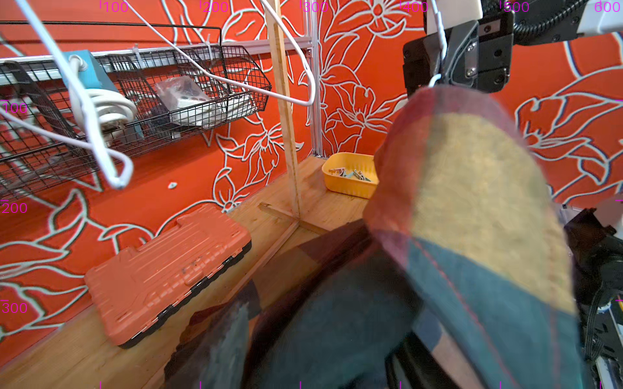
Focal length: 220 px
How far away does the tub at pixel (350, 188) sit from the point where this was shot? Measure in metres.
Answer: 0.668 m
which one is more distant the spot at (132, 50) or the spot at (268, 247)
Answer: the spot at (268, 247)
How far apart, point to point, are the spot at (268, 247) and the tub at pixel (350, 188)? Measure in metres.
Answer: 0.293 m
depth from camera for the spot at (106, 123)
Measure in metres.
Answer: 0.260 m
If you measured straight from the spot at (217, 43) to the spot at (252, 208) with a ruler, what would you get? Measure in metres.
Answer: 0.407 m
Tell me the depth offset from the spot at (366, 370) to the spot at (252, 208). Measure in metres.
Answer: 0.592 m
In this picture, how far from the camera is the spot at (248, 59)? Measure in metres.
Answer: 0.608 m
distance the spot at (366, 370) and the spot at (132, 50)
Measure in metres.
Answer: 0.545 m
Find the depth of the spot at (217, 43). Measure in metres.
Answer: 0.519 m
